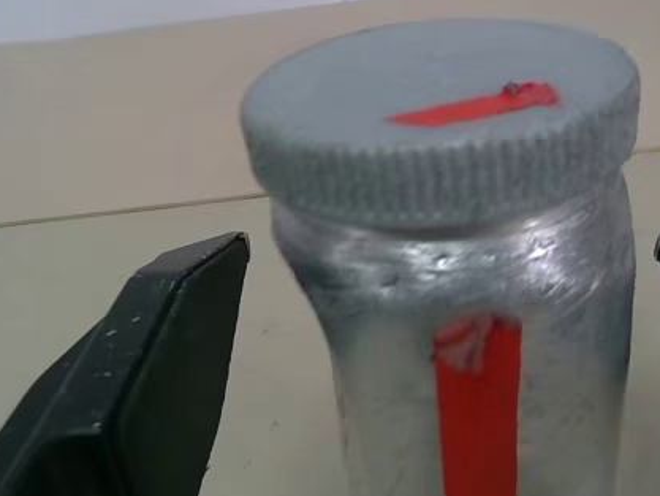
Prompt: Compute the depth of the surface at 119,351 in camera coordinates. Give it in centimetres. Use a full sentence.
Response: The range from the camera to the surface at 119,351 is 6.7 cm.

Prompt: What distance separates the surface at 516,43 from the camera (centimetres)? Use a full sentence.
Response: The distance from the camera to the surface at 516,43 is 7.1 cm.

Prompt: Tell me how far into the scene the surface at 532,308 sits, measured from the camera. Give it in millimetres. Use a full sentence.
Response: In camera coordinates, the surface at 532,308 has a depth of 67 mm.

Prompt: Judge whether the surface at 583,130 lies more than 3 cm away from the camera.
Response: Yes

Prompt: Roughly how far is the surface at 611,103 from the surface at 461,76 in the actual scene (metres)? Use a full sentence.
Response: The distance of the surface at 611,103 from the surface at 461,76 is about 0.017 m.

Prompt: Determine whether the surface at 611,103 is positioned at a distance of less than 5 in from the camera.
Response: Yes

